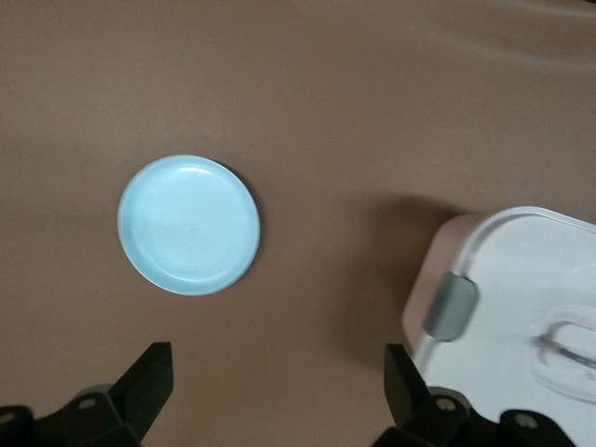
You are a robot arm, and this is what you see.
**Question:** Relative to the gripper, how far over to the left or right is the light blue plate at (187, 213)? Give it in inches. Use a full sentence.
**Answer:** The lateral shift required before the jaws line up with the light blue plate at (187, 213) is 5.6 in to the left.

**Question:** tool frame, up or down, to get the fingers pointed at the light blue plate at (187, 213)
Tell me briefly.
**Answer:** Shift up.

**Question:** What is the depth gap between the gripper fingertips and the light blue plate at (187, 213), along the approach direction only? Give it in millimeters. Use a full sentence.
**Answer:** Only counting the approach direction, the light blue plate at (187, 213) is forward of the fingertip plane by 325 mm.

